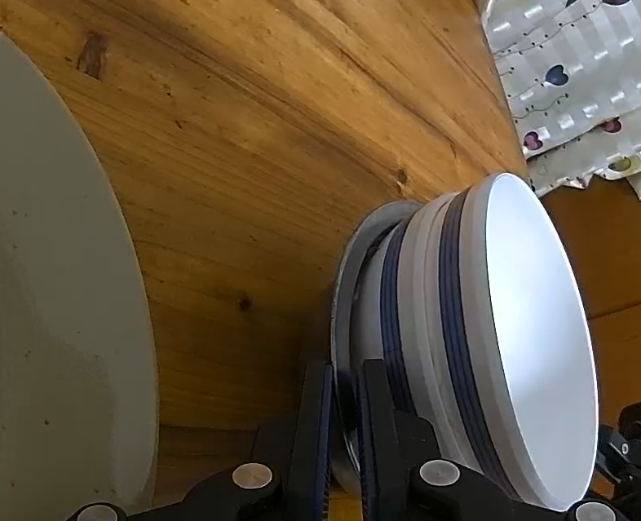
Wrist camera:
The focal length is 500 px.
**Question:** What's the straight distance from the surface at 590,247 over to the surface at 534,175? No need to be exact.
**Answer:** About 20 cm.

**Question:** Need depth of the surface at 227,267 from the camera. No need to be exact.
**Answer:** Approximately 16 cm.

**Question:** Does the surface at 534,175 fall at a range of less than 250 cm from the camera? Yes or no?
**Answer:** Yes.

